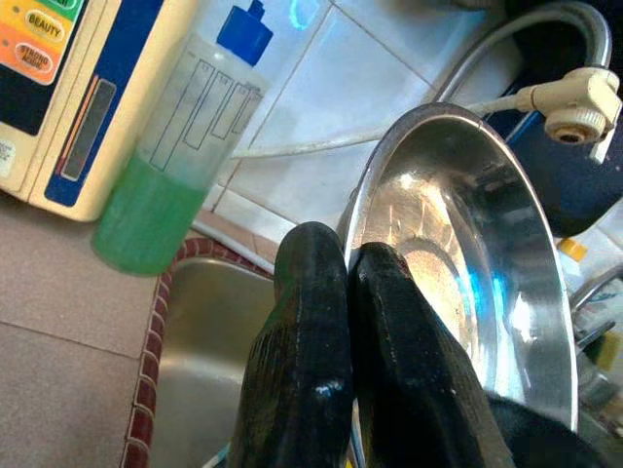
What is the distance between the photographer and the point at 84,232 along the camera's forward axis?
0.292 meters

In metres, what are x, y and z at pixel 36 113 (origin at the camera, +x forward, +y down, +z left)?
(0.230, -0.071, 0.161)

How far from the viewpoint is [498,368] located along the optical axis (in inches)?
8.08

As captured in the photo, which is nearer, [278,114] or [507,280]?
[507,280]

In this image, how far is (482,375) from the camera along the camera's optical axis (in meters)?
0.204

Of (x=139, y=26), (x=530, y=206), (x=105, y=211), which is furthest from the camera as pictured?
(x=105, y=211)

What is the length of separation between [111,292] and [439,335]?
252 mm

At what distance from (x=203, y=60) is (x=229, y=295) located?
24.8 centimetres

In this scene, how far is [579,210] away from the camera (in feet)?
1.835

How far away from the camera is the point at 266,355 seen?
62 mm

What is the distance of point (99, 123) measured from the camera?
0.241 meters

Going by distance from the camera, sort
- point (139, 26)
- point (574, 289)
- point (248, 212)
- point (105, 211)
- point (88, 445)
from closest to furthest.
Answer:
point (88, 445) → point (139, 26) → point (105, 211) → point (248, 212) → point (574, 289)

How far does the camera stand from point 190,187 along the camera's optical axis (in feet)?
0.885

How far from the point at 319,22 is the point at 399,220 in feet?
1.064

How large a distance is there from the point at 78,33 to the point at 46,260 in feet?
0.456

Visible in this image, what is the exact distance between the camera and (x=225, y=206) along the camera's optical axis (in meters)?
0.474

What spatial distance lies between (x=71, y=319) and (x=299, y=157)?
0.309m

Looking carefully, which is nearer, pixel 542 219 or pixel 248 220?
pixel 542 219

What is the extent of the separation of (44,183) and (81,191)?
0.021 metres

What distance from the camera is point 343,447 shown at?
0.055 metres

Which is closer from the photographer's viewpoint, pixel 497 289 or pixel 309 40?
pixel 497 289

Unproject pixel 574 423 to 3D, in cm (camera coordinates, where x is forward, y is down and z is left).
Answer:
(18.1, 8.8, -12.3)

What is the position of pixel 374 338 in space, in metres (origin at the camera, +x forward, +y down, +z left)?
(0.068, 0.018, -0.011)
